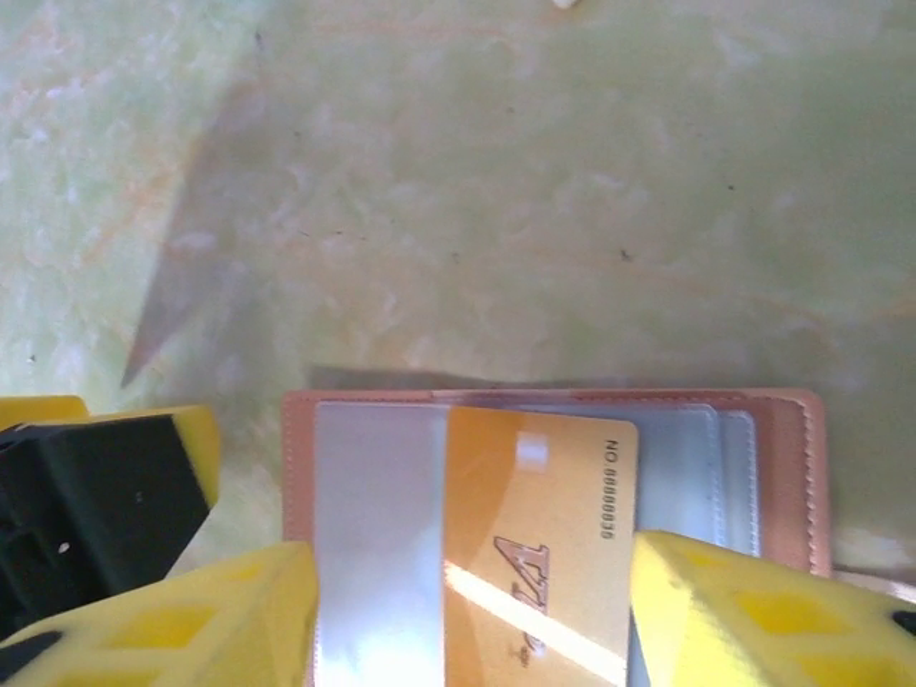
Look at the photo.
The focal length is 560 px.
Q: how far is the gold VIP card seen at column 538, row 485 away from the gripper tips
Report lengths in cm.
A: 5.5 cm
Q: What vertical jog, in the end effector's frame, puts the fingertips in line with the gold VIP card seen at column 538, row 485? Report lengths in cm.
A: down: 2.2 cm
